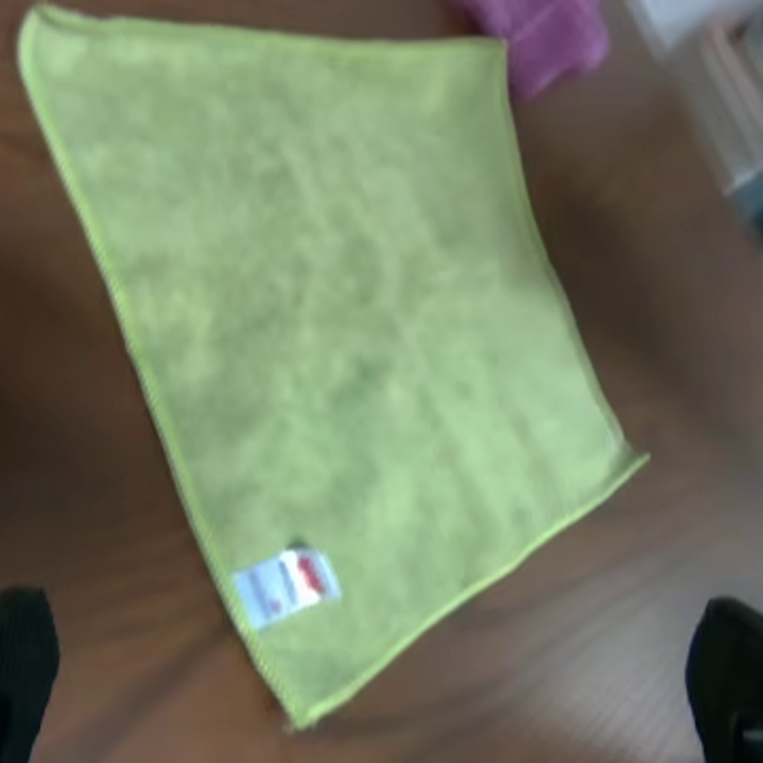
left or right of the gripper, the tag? Left, no doubt.
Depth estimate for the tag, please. It's roughly 26.3cm from the lens.
